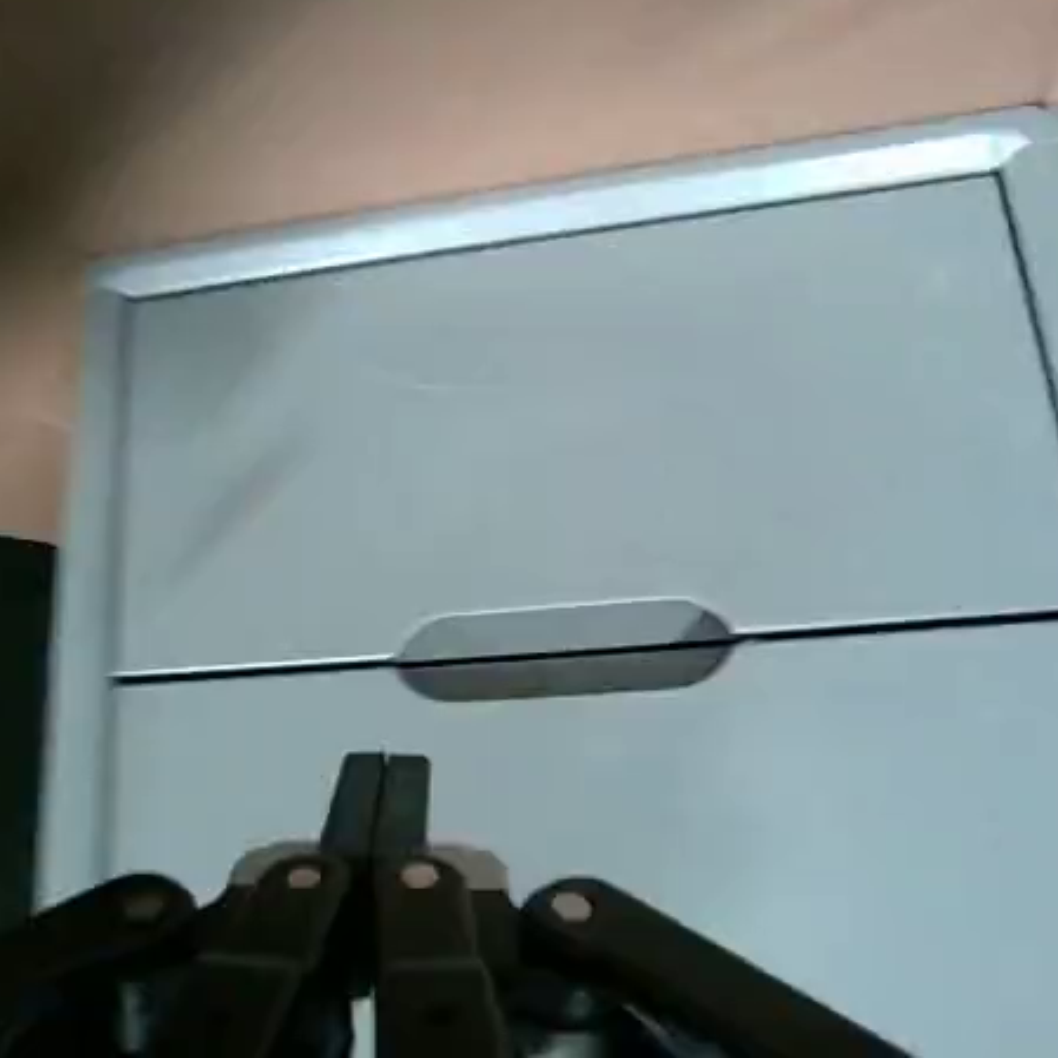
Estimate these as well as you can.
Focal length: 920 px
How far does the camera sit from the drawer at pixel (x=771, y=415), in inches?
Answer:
11.9in
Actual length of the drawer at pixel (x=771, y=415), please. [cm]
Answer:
32.0cm
